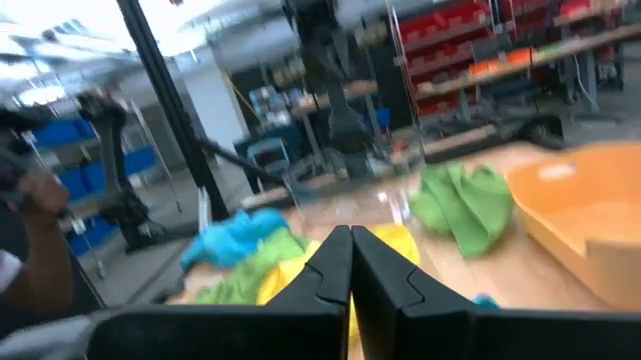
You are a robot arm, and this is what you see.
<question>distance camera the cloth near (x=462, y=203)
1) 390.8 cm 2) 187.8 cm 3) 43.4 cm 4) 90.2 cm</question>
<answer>3) 43.4 cm</answer>
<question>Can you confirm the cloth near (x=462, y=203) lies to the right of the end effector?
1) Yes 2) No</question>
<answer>1) Yes</answer>
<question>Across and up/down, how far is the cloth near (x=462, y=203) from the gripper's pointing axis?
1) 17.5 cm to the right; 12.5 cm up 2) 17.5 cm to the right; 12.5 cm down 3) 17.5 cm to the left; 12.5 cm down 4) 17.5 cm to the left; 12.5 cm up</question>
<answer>2) 17.5 cm to the right; 12.5 cm down</answer>
